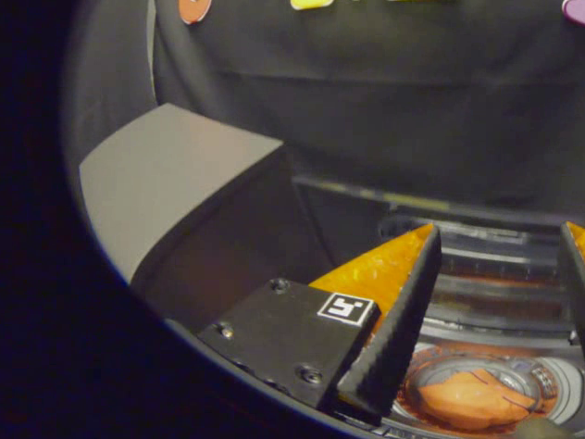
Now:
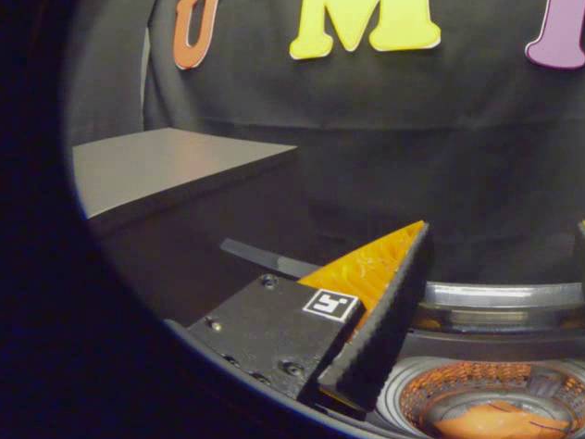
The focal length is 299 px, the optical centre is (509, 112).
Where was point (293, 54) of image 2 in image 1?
[295, 3]
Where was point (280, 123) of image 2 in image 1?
[285, 74]
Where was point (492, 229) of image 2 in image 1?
[503, 192]
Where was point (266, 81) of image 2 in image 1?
[269, 31]
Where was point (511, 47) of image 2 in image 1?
[545, 1]
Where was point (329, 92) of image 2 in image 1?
[334, 43]
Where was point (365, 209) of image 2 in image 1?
[375, 164]
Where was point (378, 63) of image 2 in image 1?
[388, 13]
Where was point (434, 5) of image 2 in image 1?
out of view
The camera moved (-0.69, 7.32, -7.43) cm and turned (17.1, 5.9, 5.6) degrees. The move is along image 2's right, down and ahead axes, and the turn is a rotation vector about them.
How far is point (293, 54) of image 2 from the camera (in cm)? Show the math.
In image 1: (295, 3)
Lens distortion: too large to triangulate
Estimated depth ~ 49.7 cm
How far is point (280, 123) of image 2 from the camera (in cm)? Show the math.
In image 1: (285, 74)
Lens distortion: too large to triangulate
Estimated depth ~ 52.1 cm
